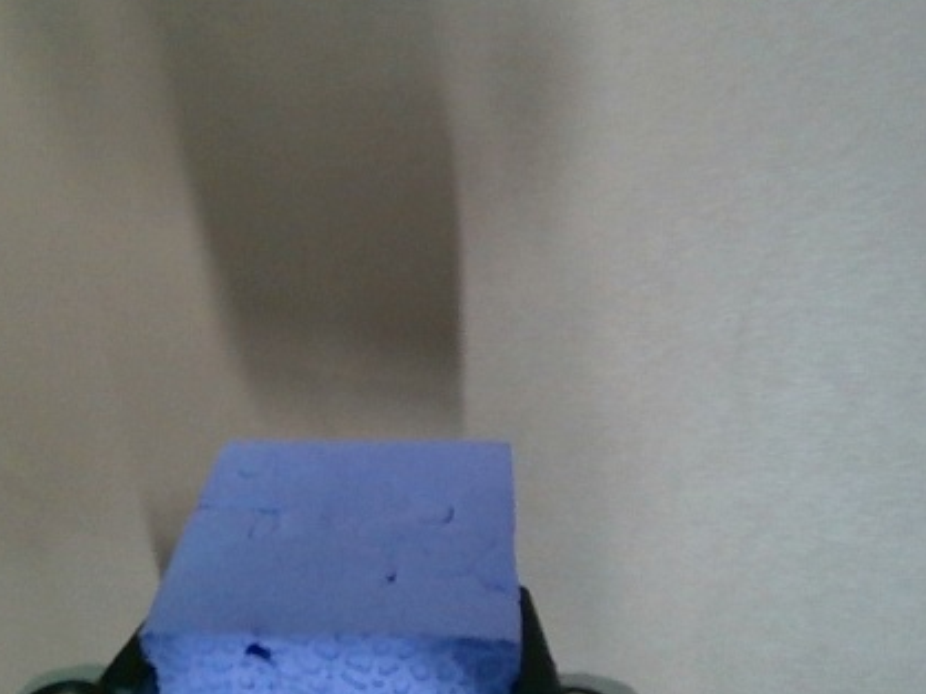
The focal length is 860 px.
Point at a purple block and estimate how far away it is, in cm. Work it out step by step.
Pixel: (337, 553)
Edge pixels: (145, 647), (517, 647)
Apparent size = 517 - 145 = 372 px
Real size: about 5.5 cm
Distance from the camera = focal length * real size / apparent size = 860 * 5.5 / 372 = 12.7 cm
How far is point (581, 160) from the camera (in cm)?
21.4
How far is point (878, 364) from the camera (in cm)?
21.7
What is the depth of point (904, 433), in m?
0.221
